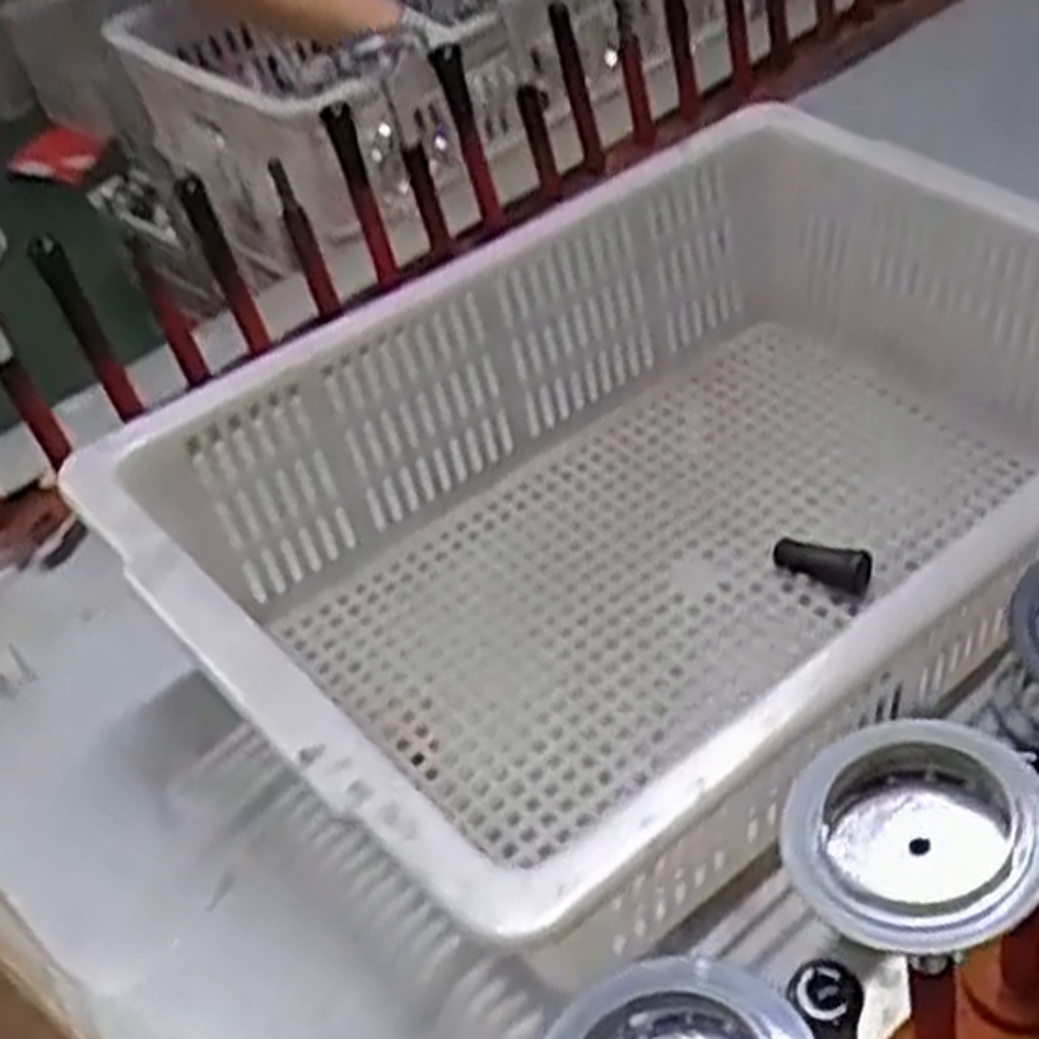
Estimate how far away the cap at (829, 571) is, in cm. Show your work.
Opposite edges: (772, 559), (872, 576)
True size ≈ 5.5 cm
Apparent size = sqrt((872 - 772)^2 + (576 - 559)^2) = 101 px
Focal length ≈ 1370 px
Distance from the camera = focal length * true size / apparent size = 1370 * 5.5 / 101 = 74.6 cm
